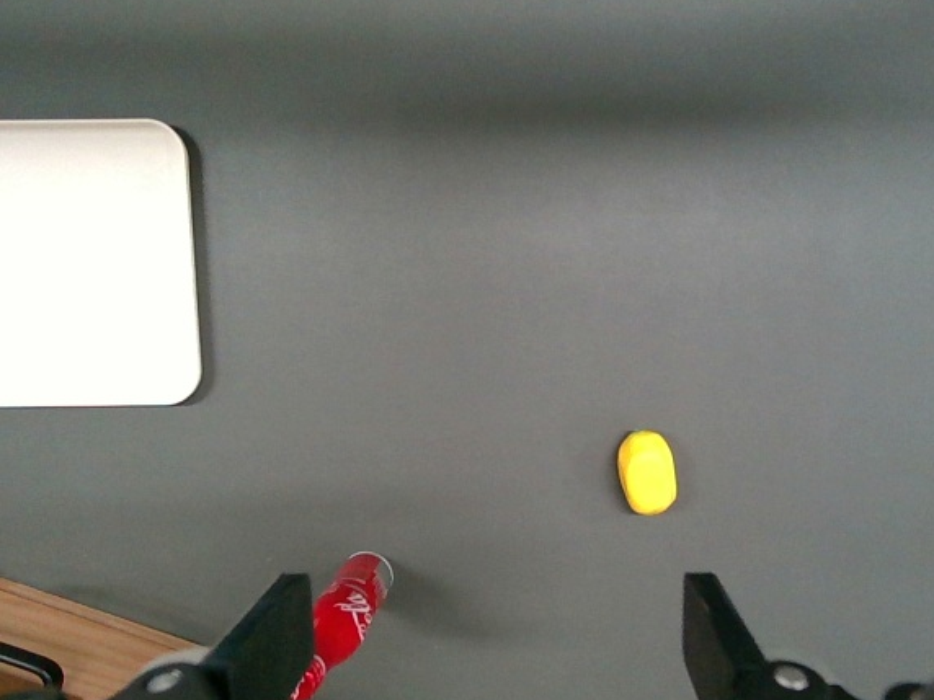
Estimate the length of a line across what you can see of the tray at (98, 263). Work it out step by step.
Actual size ≈ 27.1 cm
Opposite edges: (101, 119), (101, 407)
Apparent size = 407 - 119 = 288 px
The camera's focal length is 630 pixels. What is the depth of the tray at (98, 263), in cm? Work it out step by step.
Distance from the camera = focal length · actual size / apparent size = 630 · 27.1 / 288 = 59.3 cm
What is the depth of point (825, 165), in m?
0.586
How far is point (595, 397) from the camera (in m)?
0.609
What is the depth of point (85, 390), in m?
0.605
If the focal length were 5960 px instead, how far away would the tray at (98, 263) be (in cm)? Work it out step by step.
Distance from the camera = focal length · actual size / apparent size = 5960 · 27.1 / 288 = 560.8 cm
